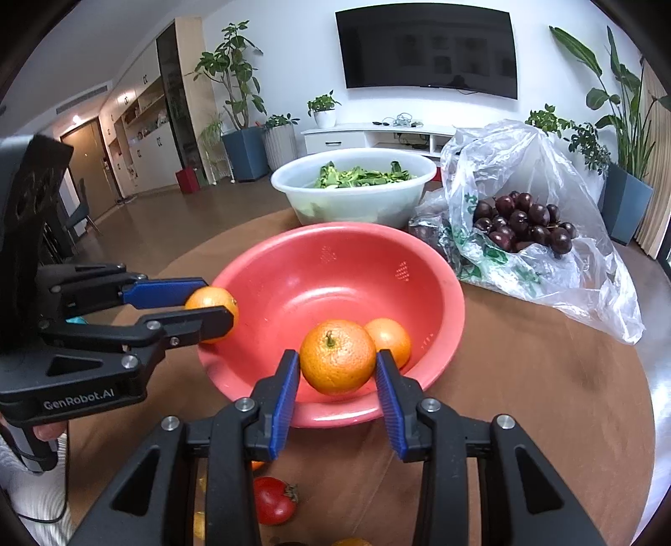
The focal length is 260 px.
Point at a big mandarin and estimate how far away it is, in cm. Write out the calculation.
Position in the image: (336, 351)
Edge pixels: (300, 357), (375, 357)
Apparent span = 375 - 300 = 75 px
Actual span ~ 3.5 cm
Distance from the camera = focal length * actual span / apparent span = 260 * 3.5 / 75 = 12.1 cm
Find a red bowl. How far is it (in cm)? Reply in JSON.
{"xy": [304, 277], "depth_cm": 25.9}
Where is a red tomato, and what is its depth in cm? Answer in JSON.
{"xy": [276, 499], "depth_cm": 10.7}
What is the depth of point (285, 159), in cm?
205.7
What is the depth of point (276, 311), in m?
0.242
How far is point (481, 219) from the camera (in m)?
0.263
